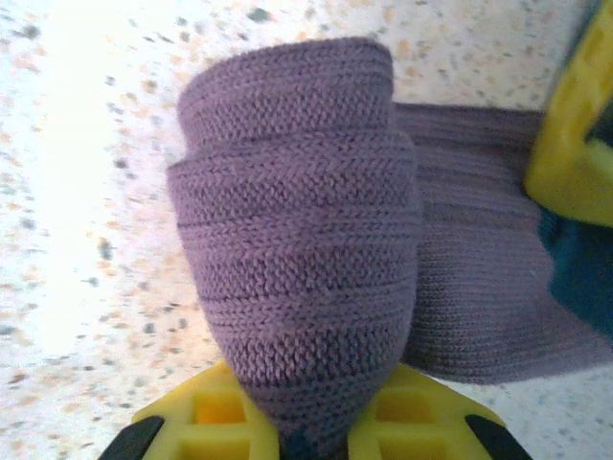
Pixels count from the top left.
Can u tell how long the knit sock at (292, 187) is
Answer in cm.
6.2 cm
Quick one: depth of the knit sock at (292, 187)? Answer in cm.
5.7 cm
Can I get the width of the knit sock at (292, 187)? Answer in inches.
1.5 in
